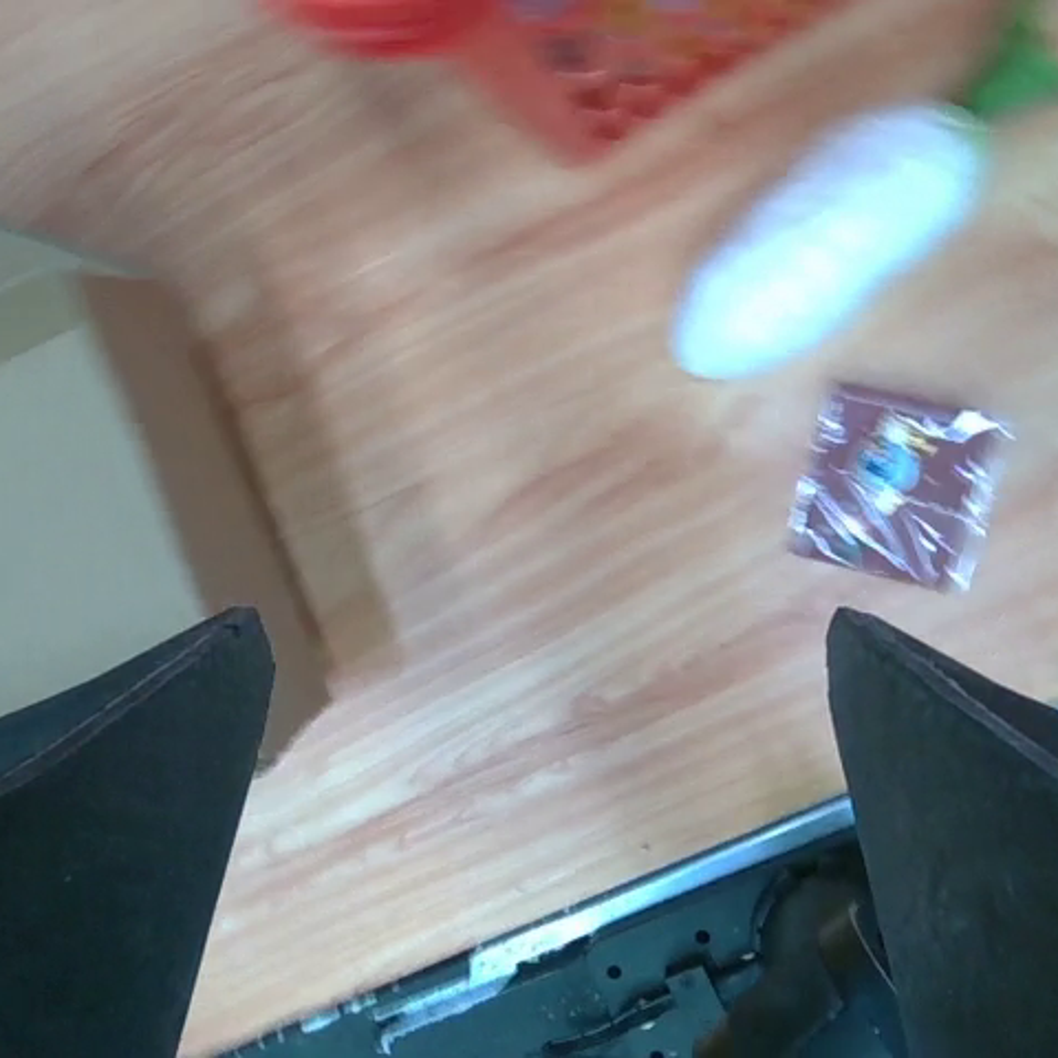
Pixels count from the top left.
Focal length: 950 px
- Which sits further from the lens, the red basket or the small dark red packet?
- The small dark red packet.
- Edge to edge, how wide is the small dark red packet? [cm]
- 6.8 cm.
